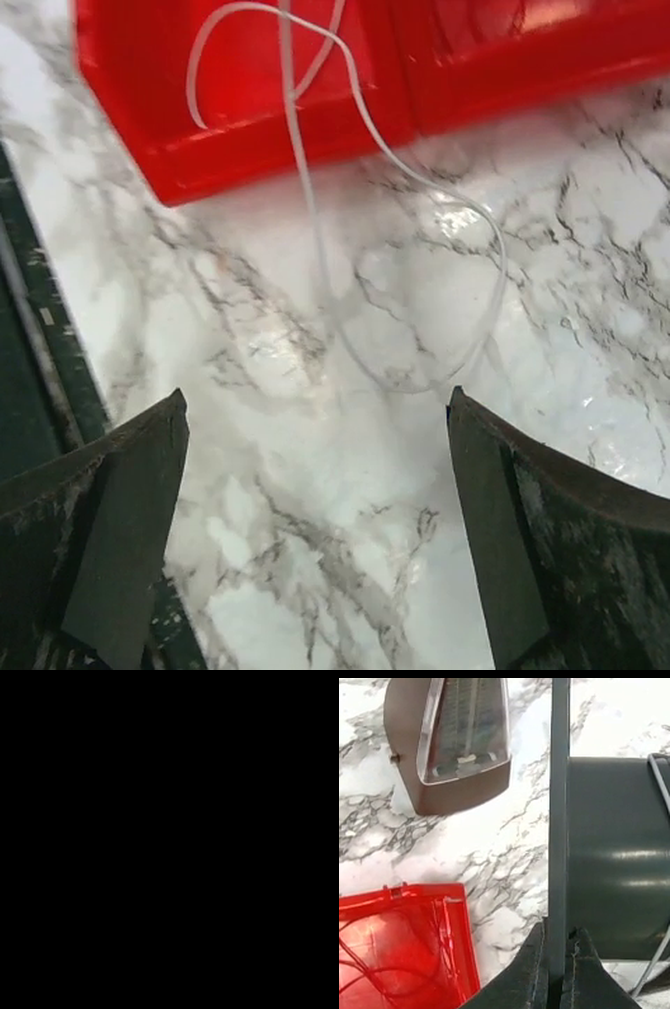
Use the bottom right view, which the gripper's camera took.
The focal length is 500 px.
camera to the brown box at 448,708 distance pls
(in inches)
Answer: 13.4 in.
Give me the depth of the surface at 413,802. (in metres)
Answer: 0.472 m.
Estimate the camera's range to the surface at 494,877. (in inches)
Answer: 19.2 in.
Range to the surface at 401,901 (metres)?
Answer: 0.426 m.
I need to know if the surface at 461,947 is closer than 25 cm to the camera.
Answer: No.
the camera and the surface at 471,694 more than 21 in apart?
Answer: No.
